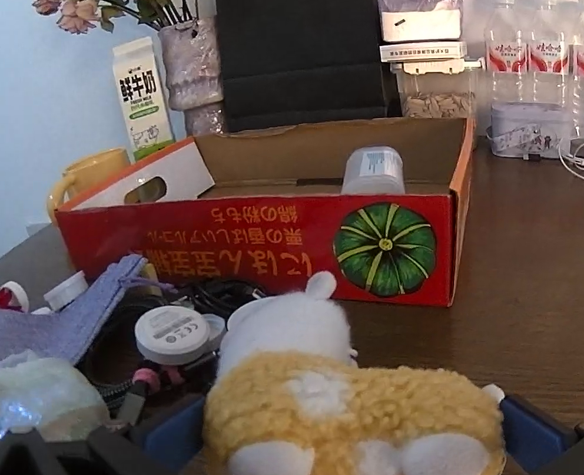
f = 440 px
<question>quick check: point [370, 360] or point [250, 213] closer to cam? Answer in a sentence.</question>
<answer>From the camera's viewpoint, the closer of point [370, 360] and point [250, 213] is point [370, 360].</answer>
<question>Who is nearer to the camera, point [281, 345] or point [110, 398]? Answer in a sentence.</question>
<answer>Weighing point [281, 345] against point [110, 398] for camera distance, the nearer is point [281, 345].</answer>
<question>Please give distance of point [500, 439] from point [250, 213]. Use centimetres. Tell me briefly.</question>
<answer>The estimated distance from point [250, 213] to point [500, 439] is 19.3cm.</answer>
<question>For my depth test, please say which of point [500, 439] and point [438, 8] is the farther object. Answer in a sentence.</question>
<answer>In terms of distance to the camera, between point [500, 439] and point [438, 8] the larger belongs to point [438, 8].</answer>
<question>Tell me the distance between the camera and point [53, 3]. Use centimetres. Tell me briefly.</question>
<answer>Measured from the camera, point [53, 3] is 65.3cm away.</answer>
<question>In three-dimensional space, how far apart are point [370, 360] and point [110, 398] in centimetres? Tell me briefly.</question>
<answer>The distance of point [370, 360] from point [110, 398] is about 14.1cm.</answer>
